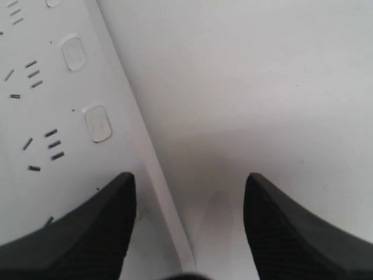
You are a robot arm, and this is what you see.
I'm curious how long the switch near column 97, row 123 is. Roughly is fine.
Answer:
2 centimeters
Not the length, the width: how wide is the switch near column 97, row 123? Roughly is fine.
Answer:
1 centimeter
